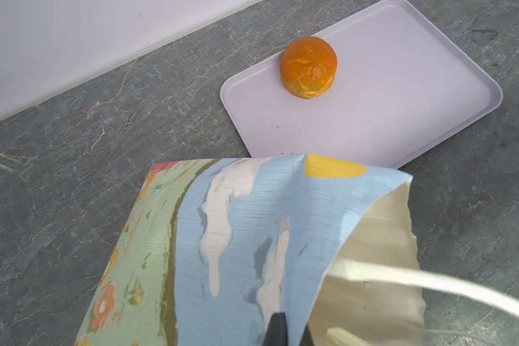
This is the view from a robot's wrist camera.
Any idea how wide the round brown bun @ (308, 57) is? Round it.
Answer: Around 9 cm
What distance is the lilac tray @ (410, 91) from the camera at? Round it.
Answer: Around 39 cm
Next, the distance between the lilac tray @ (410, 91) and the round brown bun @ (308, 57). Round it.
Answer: Around 17 cm
